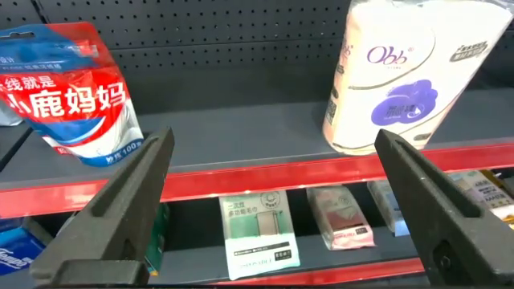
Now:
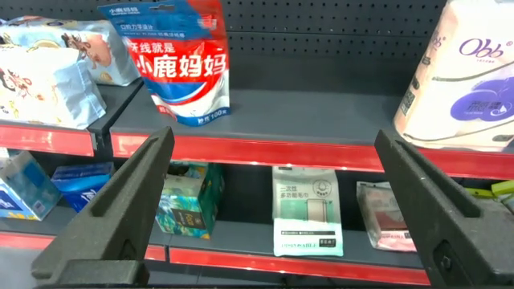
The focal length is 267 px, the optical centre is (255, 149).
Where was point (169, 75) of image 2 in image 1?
[54, 113]
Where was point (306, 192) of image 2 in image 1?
[254, 206]
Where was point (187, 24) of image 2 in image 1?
[60, 53]
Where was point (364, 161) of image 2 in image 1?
[297, 178]
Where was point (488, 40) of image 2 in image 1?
[391, 47]
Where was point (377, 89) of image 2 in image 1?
[306, 95]
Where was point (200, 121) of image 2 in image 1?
[109, 160]
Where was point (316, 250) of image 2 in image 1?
[272, 265]
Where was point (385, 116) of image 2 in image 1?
[314, 124]
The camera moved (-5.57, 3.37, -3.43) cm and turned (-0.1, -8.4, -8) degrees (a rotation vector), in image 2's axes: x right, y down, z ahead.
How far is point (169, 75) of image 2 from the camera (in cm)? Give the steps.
Same point in image 1: (54, 113)
Lens distortion: small
Corrected for the turn = (54, 113) rotated by (0.1, 8.4, 8) degrees = (116, 93)
Disparity in x = 116 − 169 = -53 px
Pixels from centre = 116 − 255 = -139 px
Depth = (focal length × move right − pixels from centre × move ahead) / disparity = (267 × (-5.57) − (-139) × (-3.43)) / (-53) = (-1487.19 − 476.77) / (-53) = -1963.96 / (-53) = 37.1 cm
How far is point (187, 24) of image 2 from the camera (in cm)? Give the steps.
Same point in image 1: (60, 53)
Lens distortion: small
Corrected for the turn = (60, 53) rotated by (0.1, 8.4, 8) degrees = (128, 39)
Disparity in x = 128 − 187 = -59 px
Pixels from centre = 128 − 255 = -127 px
Depth = (focal length × move right − pixels from centre × move ahead) / disparity = (267 × (-5.57) − (-127) × (-3.43)) / (-59) = (-1487.19 − 435.61) / (-59) = -1922.8 / (-59) = 32.6 cm
